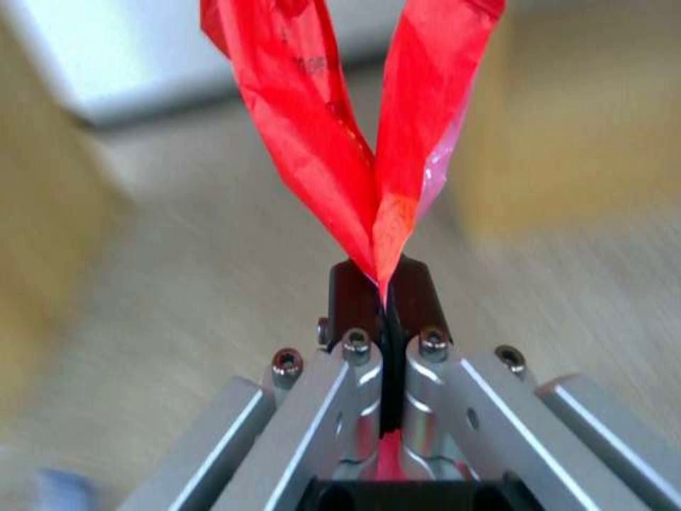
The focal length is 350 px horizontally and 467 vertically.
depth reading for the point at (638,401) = 33.5 cm
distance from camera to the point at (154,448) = 40.6 cm
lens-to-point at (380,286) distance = 11.4 cm
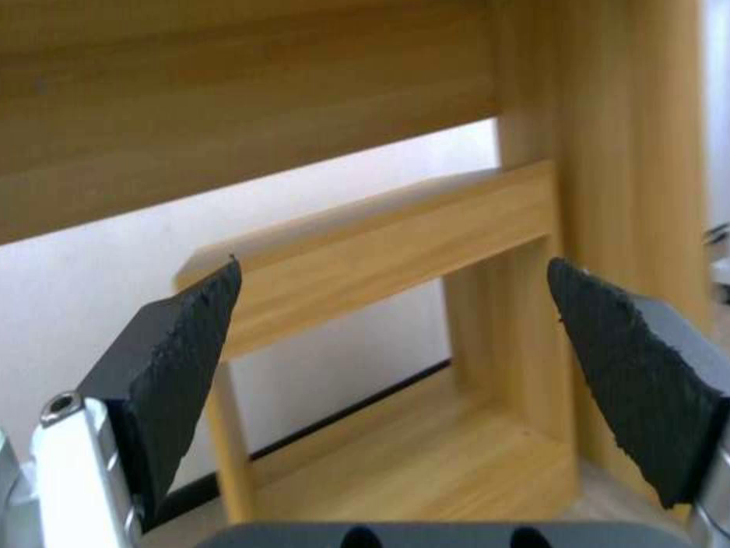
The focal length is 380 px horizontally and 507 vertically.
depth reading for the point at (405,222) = 45.8 cm
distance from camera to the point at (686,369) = 7.4 cm
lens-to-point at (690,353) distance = 7.7 cm
